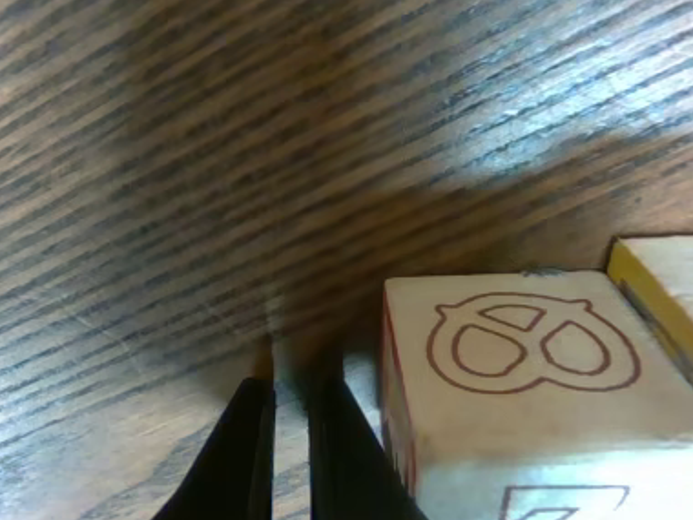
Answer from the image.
What is the depth value of the pretzel block at (549, 427)? Write numbers in words.

sixty millimetres

how far the red-line drawing at (486, 312) from gripper fingers
Write numbers in words.

thirty-eight millimetres

How should I move, left or right, to get my gripper in line with the pretzel block at (549, 427)?

right

